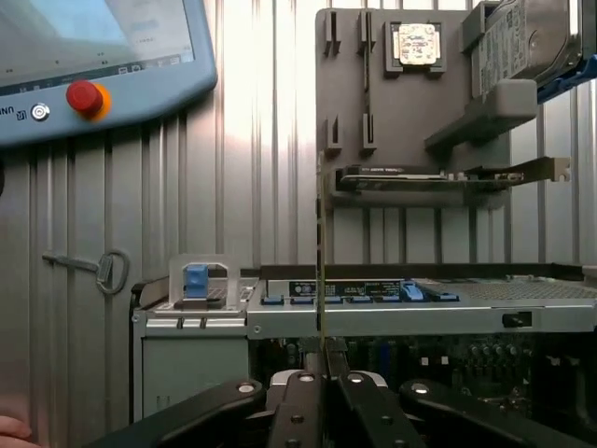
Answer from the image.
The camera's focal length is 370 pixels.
distance from camera to point <160, 317>?
A) 13.8 centimetres
B) 22.9 centimetres
B) 22.9 centimetres
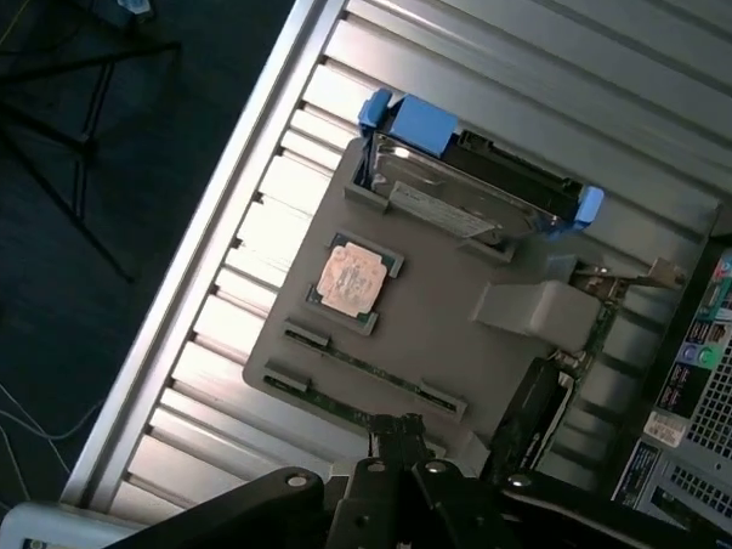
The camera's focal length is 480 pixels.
distance from camera to point <230, 64>?
A) 119.8 centimetres
B) 81.6 centimetres
C) 55.5 centimetres
A) 119.8 centimetres
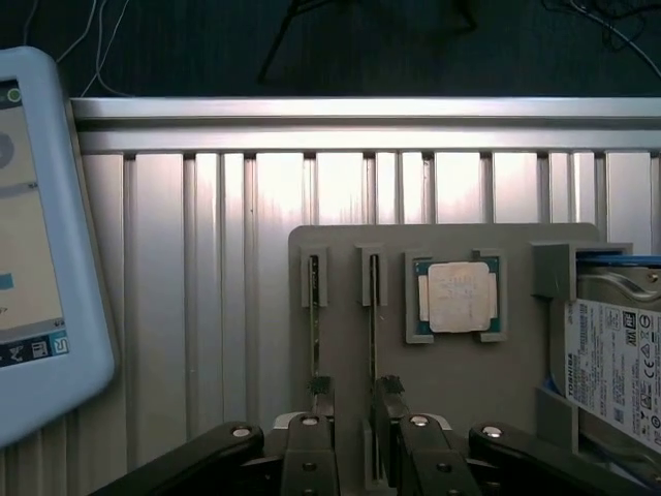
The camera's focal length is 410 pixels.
distance from camera to point <526, 399>?
A) 14.3 centimetres
B) 26.6 centimetres
B) 26.6 centimetres
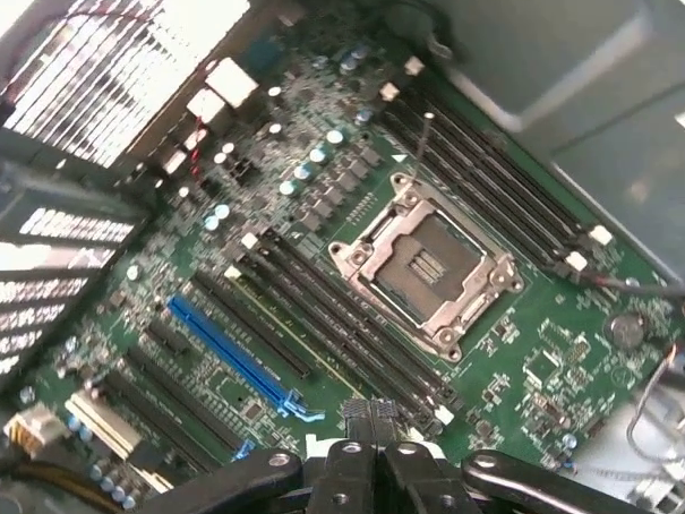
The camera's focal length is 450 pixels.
distance from camera to point <555, 217>?
A) 47.5 centimetres
B) 150.7 centimetres
C) 26.6 centimetres
D) 84.6 centimetres
C) 26.6 centimetres
